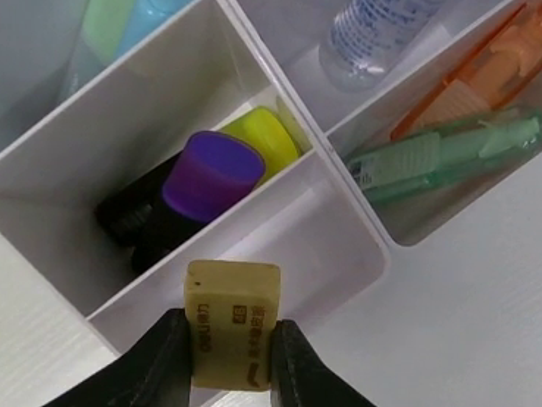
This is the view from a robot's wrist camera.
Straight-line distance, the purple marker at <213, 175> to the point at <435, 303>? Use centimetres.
The segment joining the purple marker at <213, 175> and the point at <435, 303> has a length of 13.9 cm.
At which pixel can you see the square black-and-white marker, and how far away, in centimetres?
No square black-and-white marker in view, so I can't say.
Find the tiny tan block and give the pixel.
<232, 310>
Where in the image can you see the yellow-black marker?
<262, 132>
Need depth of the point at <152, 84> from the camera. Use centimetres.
From the lens, the point at <152, 84> is about 18.8 cm away.
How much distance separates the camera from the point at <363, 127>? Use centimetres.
The point at <363, 127> is at a depth of 21.5 cm.
